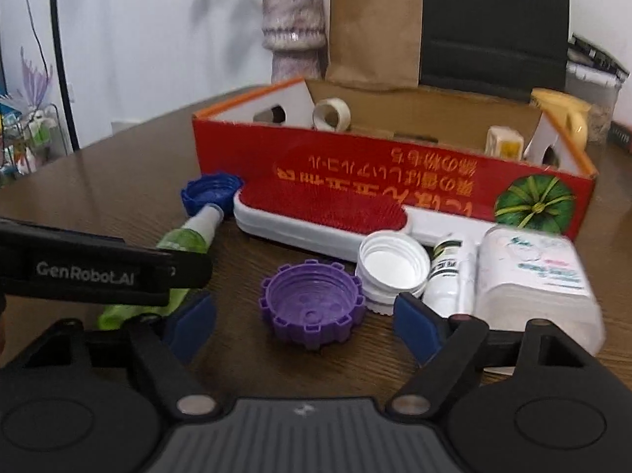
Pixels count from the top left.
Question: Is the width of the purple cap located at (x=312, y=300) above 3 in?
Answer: No.

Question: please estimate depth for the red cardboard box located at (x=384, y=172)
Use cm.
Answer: Roughly 25.9 cm.

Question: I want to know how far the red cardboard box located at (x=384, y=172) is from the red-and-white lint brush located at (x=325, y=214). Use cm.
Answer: Roughly 5.4 cm.

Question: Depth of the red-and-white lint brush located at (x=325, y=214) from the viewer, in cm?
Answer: Looks like 24.7 cm.

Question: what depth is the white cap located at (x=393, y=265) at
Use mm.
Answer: The camera is 195 mm from the white cap located at (x=393, y=265).

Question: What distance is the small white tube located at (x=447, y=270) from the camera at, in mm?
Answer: Maybe 187 mm.

